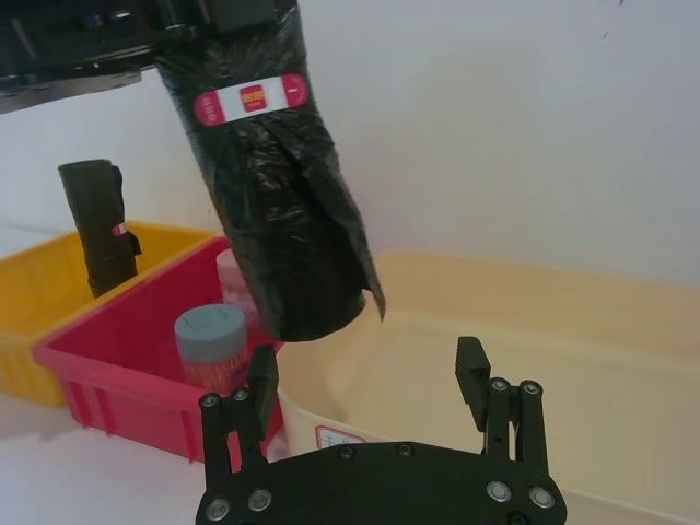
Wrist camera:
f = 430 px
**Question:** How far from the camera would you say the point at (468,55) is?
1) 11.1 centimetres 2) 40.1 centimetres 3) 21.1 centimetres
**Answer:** 2

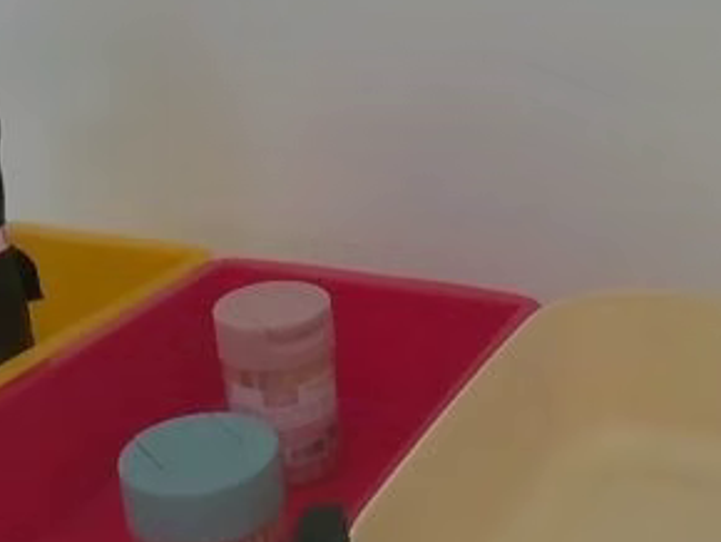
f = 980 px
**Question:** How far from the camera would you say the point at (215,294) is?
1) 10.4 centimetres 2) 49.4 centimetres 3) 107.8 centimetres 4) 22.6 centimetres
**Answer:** 2

